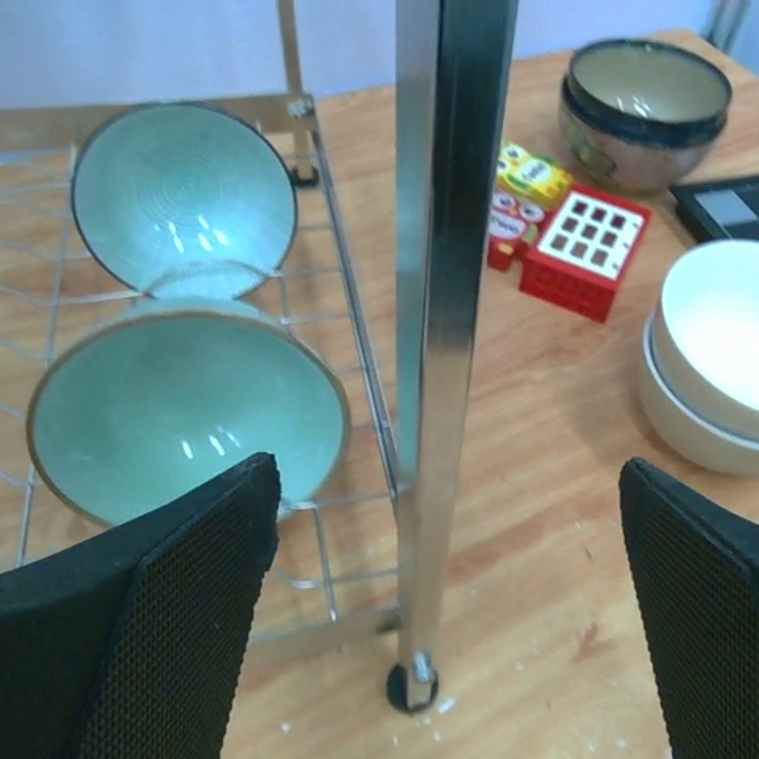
### Work out how far the gripper fingertips are from the green bowl located at x=181, y=181.
A) 0.291 m
B) 0.160 m
C) 0.527 m
D) 0.956 m
A) 0.291 m

